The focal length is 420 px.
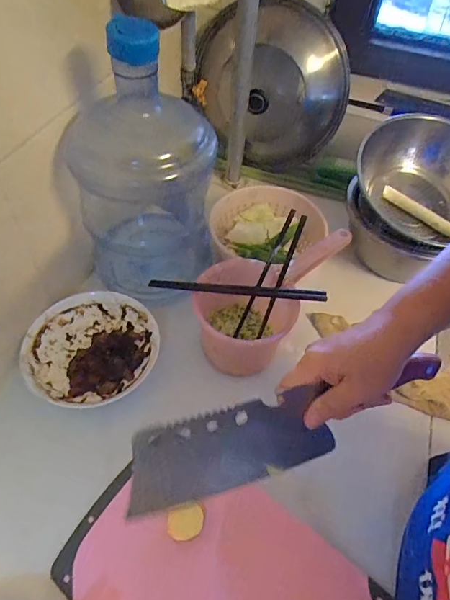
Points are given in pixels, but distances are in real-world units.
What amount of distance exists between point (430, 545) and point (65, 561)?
388 mm

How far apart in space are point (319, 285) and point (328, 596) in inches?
17.04

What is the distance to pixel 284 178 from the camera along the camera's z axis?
3.029ft

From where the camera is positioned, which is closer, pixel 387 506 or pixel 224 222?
pixel 387 506

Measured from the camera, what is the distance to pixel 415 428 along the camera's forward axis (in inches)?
23.94

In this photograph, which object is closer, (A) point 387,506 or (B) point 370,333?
(B) point 370,333

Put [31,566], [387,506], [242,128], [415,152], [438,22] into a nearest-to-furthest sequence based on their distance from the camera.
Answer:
[31,566]
[387,506]
[415,152]
[242,128]
[438,22]

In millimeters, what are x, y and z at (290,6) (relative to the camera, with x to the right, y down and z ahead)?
(108, -487, 687)

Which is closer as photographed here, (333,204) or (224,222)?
(224,222)

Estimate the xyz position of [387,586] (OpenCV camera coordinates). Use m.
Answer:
(0.186, 0.327, 0.482)

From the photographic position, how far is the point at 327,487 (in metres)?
0.571

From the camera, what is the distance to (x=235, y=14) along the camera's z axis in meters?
0.657

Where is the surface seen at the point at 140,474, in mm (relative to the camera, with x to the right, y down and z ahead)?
(-65, 133, 321)

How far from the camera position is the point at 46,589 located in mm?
463

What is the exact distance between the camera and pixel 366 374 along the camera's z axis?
0.341 meters

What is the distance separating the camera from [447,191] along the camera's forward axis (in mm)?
739

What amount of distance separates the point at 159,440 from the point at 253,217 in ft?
1.916

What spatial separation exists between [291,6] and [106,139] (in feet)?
1.412

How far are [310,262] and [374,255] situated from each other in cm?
16.8

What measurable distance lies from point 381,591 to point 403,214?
57.5 centimetres

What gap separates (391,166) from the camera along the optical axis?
0.775 metres

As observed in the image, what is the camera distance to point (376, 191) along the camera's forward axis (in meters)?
0.792

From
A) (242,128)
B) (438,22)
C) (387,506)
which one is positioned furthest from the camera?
(438,22)
